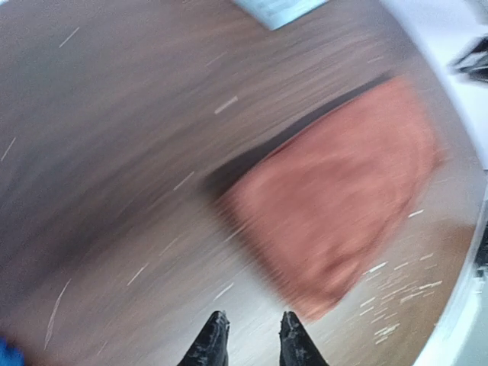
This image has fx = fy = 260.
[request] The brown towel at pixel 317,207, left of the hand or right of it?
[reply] right
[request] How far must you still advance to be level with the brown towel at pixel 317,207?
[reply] 14.4 cm
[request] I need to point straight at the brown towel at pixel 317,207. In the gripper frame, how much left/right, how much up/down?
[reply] right by 6.0 cm and down by 2.4 cm
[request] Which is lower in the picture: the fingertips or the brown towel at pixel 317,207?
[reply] the fingertips
